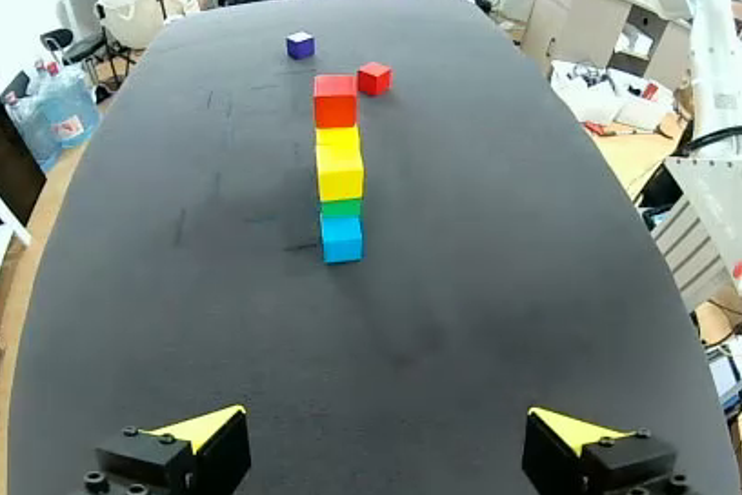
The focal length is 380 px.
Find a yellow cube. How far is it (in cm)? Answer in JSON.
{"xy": [337, 164], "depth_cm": 25.4}
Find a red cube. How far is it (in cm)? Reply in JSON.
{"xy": [337, 97], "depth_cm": 25.0}
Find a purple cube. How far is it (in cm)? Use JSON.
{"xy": [300, 46], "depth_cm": 47.9}
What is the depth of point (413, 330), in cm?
29.2
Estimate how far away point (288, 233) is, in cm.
33.1
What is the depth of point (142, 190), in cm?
35.0
